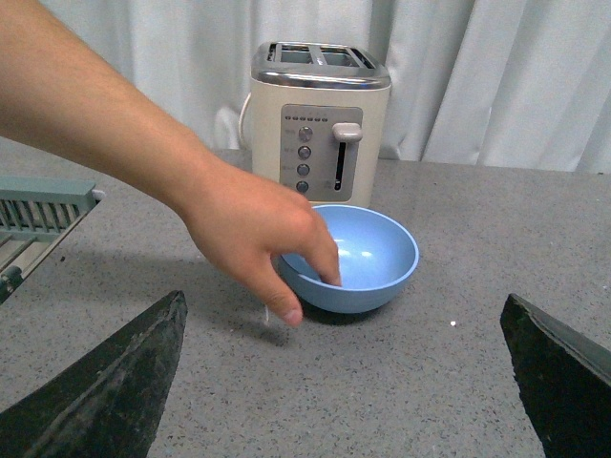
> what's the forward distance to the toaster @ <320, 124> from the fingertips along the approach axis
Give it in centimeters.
about 33.3 cm
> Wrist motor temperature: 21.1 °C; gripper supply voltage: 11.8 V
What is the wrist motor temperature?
21.1 °C
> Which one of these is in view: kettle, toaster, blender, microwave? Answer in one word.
toaster
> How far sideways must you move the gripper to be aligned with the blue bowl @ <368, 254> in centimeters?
right 6.0 cm
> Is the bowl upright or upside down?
upright
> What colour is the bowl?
light blue
